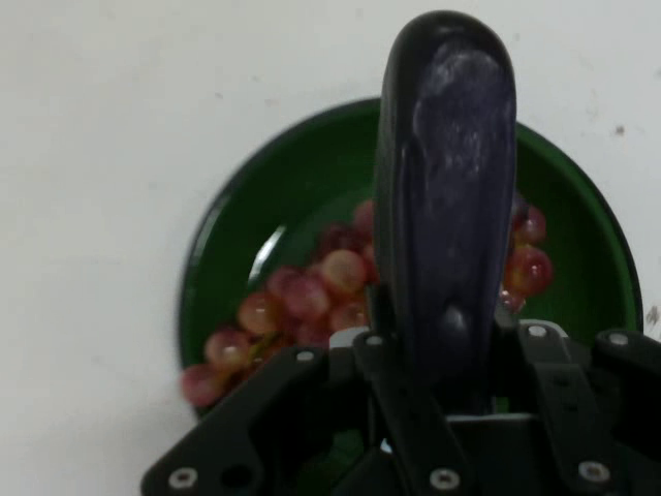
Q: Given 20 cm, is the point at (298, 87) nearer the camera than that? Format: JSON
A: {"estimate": false}
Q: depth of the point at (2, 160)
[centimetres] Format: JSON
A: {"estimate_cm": 39.4}
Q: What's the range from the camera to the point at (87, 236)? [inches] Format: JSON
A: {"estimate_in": 14.6}
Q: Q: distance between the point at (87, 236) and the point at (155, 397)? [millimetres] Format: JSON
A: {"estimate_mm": 106}
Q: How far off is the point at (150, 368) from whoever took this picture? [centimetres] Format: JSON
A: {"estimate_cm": 34.5}
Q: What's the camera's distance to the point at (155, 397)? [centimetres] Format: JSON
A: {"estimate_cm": 34.0}
